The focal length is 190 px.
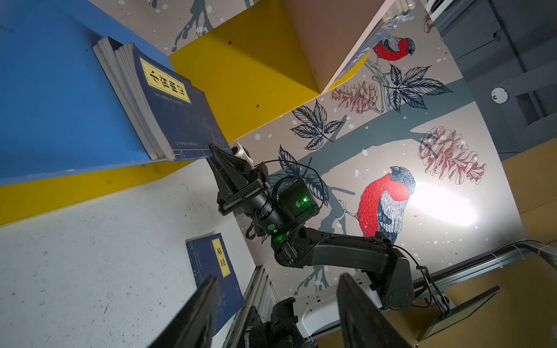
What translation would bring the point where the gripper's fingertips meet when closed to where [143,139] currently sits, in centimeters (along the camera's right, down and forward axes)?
(-15.5, -8.3, 13.4)

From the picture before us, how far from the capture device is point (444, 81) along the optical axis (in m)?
0.685

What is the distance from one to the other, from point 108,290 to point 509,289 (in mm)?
1234

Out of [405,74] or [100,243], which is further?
[405,74]

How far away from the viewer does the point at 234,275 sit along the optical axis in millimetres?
534

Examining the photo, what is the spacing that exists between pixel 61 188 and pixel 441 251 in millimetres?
1037

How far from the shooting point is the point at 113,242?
29.7cm

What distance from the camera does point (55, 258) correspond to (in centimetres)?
22.9

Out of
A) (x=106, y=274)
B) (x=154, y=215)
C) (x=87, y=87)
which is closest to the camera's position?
(x=87, y=87)

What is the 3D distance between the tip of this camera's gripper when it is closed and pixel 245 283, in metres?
0.604

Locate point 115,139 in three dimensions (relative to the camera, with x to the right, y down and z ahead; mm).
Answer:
(-164, -28, 197)

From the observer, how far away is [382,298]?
40.1 centimetres

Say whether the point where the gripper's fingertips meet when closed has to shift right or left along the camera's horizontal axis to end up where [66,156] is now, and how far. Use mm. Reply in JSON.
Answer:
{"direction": "left", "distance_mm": 160}

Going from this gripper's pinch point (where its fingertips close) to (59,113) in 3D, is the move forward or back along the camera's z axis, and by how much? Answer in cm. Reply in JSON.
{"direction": "forward", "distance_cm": 6.3}

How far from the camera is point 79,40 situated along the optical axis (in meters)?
0.204

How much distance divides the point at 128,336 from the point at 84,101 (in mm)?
284

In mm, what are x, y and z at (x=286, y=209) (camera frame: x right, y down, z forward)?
(16, 71, 374)

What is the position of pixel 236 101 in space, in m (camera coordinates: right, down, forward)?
(-0.084, -0.130, 0.404)

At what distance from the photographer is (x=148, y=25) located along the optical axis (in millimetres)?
506

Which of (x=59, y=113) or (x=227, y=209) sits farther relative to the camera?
(x=227, y=209)

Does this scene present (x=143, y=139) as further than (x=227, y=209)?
No

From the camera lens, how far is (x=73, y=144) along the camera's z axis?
158 millimetres

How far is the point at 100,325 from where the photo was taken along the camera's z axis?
0.242m

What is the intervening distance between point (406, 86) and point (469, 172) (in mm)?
356

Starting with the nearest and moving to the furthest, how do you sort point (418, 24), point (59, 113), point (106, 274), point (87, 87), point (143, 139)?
point (59, 113)
point (87, 87)
point (143, 139)
point (106, 274)
point (418, 24)

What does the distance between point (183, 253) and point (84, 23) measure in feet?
1.250

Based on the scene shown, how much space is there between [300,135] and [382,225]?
1.452ft
